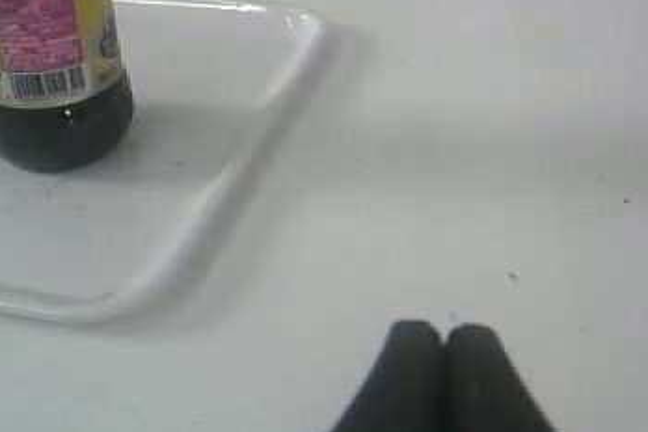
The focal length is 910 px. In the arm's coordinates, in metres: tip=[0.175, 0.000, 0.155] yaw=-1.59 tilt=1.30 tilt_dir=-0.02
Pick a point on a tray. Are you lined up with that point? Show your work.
Tray: pixel (222, 177)
Where the gripper would land, going straight down: below the picture
Gap right in the picture ≈ -0.092 m
Gap up in the picture ≈ 0.251 m
Picture right, in the arm's axes = (cos(yaw), sin(yaw)) = (cos(-1.59), sin(-1.59)) = (-0.019, -1.000)
Picture up, in the arm's axes = (-sin(yaw), cos(yaw)) = (1.000, -0.019)
Move = gap right * picture right + gap up * picture up = -0.092 * (-0.019, -1.000) + 0.251 * (1.000, -0.019) = (0.253, 0.087) m
Goal = tip + move = (0.175, 0.000) + (0.253, 0.087) = (0.428, 0.087) m
Distance to move = sqrt(0.253^2 + 0.087^2) = 0.268 m
Lined up (within 0.02 m)? 0.268 >= 0.02, so no
